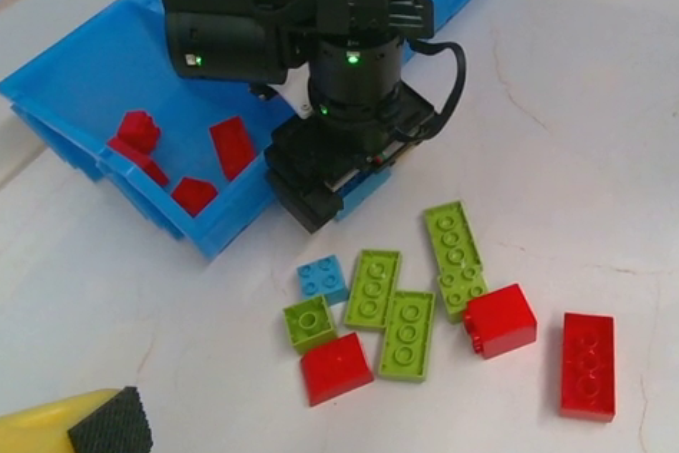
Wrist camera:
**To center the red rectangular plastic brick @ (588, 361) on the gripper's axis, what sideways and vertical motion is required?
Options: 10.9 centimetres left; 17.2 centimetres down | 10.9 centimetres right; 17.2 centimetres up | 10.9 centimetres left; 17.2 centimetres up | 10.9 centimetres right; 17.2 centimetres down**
10.9 centimetres right; 17.2 centimetres down

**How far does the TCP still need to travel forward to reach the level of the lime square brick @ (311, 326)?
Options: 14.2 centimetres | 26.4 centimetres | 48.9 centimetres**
26.4 centimetres

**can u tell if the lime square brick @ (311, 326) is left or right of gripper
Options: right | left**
left

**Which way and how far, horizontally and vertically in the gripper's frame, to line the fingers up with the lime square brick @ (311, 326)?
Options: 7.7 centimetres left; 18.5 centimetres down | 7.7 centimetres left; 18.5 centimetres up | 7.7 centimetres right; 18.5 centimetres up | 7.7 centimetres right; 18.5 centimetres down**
7.7 centimetres left; 18.5 centimetres down

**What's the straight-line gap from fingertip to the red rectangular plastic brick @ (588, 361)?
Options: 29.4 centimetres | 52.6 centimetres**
29.4 centimetres

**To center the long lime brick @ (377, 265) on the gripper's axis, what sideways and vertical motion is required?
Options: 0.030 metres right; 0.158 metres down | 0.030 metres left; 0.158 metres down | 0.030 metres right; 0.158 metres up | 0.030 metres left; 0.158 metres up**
0.030 metres left; 0.158 metres down

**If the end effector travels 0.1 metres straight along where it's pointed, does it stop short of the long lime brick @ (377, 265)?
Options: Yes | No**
Yes

